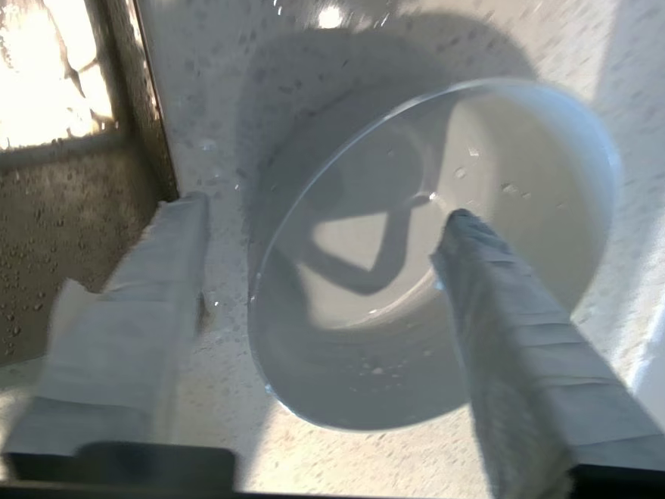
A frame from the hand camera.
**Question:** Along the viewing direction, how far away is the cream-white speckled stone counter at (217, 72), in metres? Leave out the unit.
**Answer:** 0.140

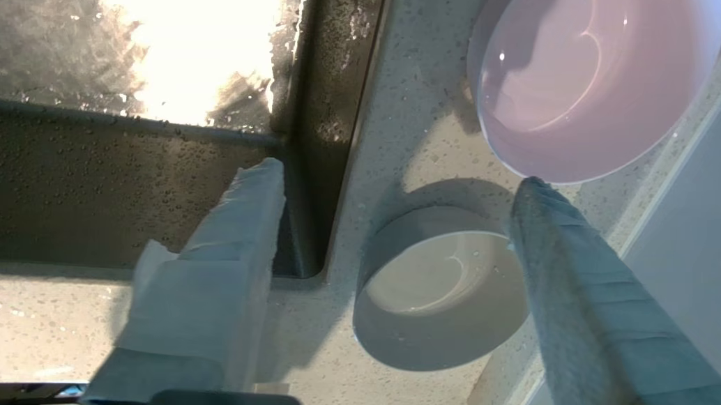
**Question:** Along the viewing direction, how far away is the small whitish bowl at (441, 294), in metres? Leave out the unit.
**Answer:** 0.331

